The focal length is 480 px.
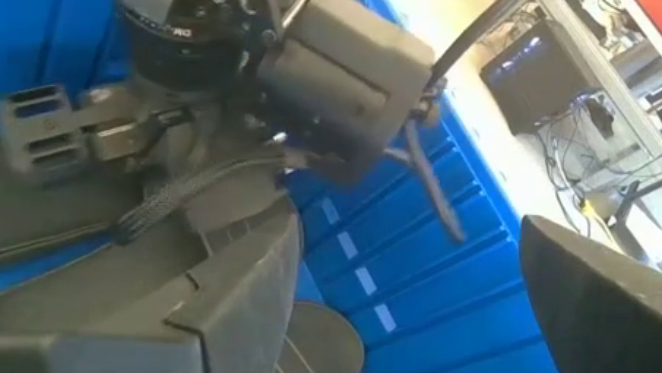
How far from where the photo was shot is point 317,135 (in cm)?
21.0

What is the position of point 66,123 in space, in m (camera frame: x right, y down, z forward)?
(-0.141, -0.034, 0.261)

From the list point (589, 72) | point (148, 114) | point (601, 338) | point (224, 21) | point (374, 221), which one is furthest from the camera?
point (589, 72)

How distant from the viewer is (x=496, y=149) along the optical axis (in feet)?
8.055

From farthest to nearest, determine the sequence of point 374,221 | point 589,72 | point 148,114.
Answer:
point 589,72, point 374,221, point 148,114

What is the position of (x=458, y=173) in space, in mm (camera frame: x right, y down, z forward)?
(82, -9, 297)

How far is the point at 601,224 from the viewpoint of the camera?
2710 mm

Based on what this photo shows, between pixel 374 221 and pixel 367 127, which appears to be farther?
pixel 374 221

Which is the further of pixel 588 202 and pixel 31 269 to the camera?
pixel 588 202

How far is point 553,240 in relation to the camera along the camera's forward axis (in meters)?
0.086

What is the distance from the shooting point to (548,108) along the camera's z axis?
8.182ft

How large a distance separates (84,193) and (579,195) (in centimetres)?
296.0

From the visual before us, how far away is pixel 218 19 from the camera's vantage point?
18.0cm

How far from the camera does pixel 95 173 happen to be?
0.969 feet

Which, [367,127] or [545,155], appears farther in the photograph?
[545,155]

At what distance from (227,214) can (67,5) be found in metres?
0.141

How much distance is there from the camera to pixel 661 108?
8.172ft

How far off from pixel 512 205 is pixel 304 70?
164mm

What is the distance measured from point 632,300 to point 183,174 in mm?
220

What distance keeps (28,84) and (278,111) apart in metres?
0.181

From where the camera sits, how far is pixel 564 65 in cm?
239.4

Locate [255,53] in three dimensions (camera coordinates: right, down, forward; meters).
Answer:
(-0.029, -0.052, 0.186)

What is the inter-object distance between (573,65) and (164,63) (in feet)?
8.571
